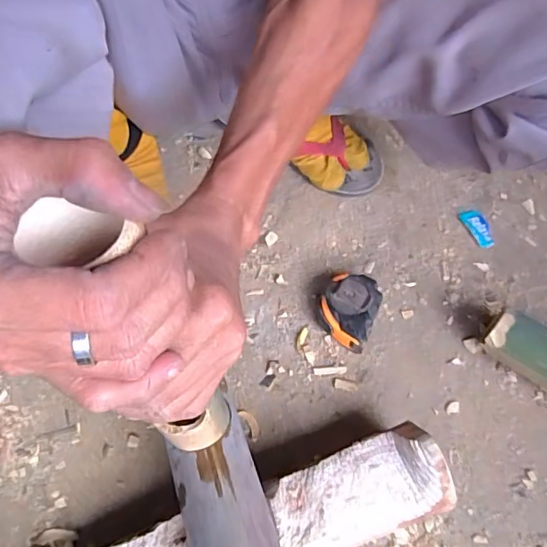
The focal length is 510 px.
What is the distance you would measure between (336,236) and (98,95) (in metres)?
0.371

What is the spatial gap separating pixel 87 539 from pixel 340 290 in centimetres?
31.2

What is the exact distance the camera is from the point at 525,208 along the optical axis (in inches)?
23.37

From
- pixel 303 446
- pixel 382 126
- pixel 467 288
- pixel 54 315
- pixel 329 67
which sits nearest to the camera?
pixel 54 315

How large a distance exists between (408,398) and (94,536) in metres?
0.300

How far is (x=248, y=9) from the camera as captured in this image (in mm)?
397

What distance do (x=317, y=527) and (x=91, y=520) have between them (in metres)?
0.198

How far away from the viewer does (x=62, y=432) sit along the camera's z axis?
471 millimetres

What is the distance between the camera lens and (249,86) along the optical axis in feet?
1.013

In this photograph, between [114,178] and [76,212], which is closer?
[114,178]

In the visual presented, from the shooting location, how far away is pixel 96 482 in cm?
45.1

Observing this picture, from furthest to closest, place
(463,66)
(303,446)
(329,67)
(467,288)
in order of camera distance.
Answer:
(467,288) → (303,446) → (463,66) → (329,67)

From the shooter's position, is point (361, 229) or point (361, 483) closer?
point (361, 483)

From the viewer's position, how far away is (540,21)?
321 mm

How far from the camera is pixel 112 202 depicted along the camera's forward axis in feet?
0.567

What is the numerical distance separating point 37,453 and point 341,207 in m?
0.402

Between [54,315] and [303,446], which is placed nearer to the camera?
[54,315]

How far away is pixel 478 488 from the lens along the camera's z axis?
44.2 centimetres

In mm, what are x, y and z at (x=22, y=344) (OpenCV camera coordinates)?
(-85, 24, 175)

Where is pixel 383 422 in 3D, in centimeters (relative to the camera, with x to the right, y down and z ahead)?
(10.1, 13.6, 46.9)

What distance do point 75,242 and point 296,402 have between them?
0.320 meters

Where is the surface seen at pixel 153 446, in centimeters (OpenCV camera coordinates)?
(-10.9, 15.7, 46.5)

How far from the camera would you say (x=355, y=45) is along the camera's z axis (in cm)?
32.5
